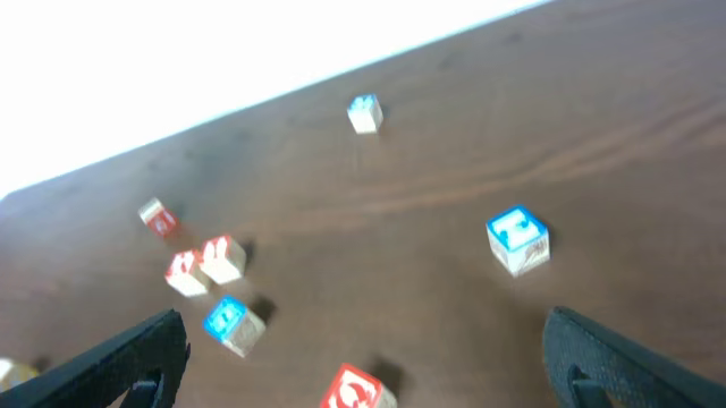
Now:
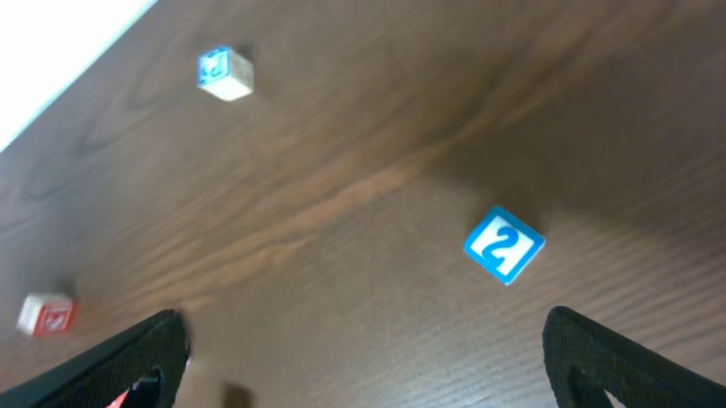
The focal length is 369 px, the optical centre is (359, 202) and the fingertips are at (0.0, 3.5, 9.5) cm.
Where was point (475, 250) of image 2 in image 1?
[493, 225]
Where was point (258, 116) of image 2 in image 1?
[373, 144]
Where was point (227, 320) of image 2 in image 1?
[284, 255]
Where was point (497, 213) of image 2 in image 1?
[518, 208]
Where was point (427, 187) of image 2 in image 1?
[476, 203]
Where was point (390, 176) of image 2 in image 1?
[452, 192]
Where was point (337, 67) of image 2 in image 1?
[444, 130]
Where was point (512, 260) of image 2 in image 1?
[518, 239]
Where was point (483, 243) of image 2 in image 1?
[501, 222]
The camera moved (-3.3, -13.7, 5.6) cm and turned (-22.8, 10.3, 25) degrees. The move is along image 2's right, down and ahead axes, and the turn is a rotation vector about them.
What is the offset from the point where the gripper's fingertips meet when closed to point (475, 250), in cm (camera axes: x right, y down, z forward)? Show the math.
In image 1: (493, 225)
Lens distortion: small
With the camera's turn undone = (493, 225) rotated by (22.8, -10.3, -25) degrees = (395, 32)
Shift in y = 32 - 250 = -218 px
Pixels from centre = 32 - 202 = -170 px
Depth = (focal length * move down - pixels from centre * move ahead) / shift = (369 * (-13.7) - (-170) * 5.6) / (-218) = (-5055.3 - (-952)) / (-218) = -4103.3 / (-218) = 18.8 cm
Right of the camera = (x - centre x) * depth / focal length = (475 - 359) * 18.8 / 369 = 5.9 cm
Down from the camera = (y - centre y) * depth / focal length = (250 - 202) * 18.8 / 369 = 2.4 cm
Offset = (right, down, depth) - fingertips = (5.9, 2.4, 18.8) - (0.0, 3.5, 9.5) = (5.9, -1.1, 9.3) cm
Between the fingers? no
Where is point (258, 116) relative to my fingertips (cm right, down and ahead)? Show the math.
In image 1: (373, 144)
Lens distortion: small
With the camera's turn undone = (373, 144) rotated by (22.8, -10.3, -25) degrees = (238, -8)
Shift in y = -8 - 116 = -124 px
Pixels from centre = -8 - 202 = -210 px
Depth = (focal length * move down - pixels from centre * move ahead) / shift = (369 * (-13.7) - (-210) * 5.6) / (-124) = (-5055.3 - (-1176)) / (-124) = -3879.3 / (-124) = 31.3 cm
Right of the camera = (x - centre x) * depth / focal length = (258 - 359) * 31.3 / 369 = -8.6 cm
Down from the camera = (y - centre y) * depth / focal length = (116 - 202) * 31.3 / 369 = -7.3 cm
Offset = (right, down, depth) - fingertips = (-8.6, -7.3, 31.3) - (0.0, 3.5, 9.5) = (-8.6, -10.8, 21.8) cm
Between the fingers? no
